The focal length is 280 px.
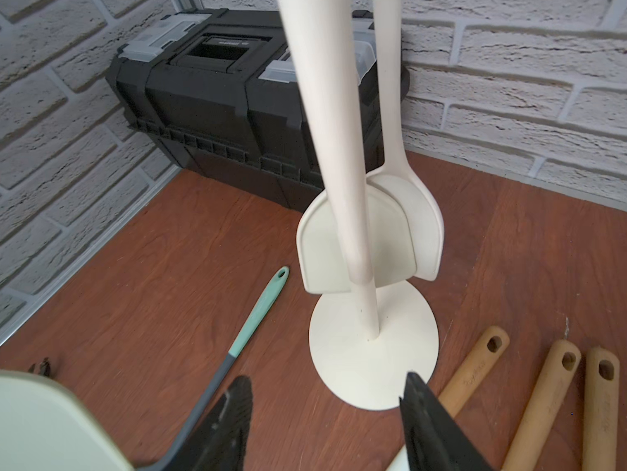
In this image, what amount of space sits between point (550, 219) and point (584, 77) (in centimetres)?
15.1

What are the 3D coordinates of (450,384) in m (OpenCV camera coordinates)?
(0.131, 0.132, 0.260)

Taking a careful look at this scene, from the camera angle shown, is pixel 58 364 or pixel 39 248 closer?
pixel 58 364

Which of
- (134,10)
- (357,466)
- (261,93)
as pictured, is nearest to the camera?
(357,466)

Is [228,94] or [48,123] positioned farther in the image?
[48,123]

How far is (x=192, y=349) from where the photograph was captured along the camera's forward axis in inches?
13.76

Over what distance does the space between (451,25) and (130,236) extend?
0.546m

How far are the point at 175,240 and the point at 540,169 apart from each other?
55.3cm

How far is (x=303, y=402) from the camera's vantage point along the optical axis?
291mm

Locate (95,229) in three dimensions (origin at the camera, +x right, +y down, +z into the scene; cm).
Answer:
(-40.4, -1.0, 53.9)

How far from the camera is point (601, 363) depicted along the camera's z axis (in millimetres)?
242

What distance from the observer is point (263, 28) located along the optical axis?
1.199 ft

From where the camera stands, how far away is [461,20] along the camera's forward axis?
0.313 metres

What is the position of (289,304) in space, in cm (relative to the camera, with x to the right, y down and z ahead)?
(-3.0, 8.0, 35.1)

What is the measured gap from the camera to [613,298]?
0.278m

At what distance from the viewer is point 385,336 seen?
30.2 cm

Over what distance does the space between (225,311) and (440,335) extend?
0.260 metres

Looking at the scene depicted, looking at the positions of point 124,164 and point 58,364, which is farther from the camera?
point 124,164

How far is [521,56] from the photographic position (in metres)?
0.303

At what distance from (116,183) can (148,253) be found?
188 millimetres

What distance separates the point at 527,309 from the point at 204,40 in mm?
516

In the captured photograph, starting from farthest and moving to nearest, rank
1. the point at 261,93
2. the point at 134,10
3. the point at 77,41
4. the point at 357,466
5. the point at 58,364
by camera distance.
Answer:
1. the point at 134,10
2. the point at 77,41
3. the point at 58,364
4. the point at 261,93
5. the point at 357,466

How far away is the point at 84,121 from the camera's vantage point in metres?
0.473
